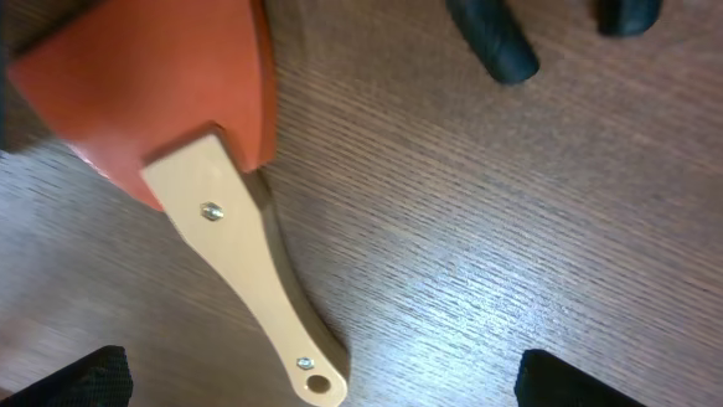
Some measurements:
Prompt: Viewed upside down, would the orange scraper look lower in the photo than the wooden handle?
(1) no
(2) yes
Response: 2

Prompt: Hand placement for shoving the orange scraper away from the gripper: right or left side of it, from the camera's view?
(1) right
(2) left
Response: 1

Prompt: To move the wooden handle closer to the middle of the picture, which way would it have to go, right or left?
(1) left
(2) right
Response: 2

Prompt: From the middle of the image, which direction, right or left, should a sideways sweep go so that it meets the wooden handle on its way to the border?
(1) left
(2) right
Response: 1

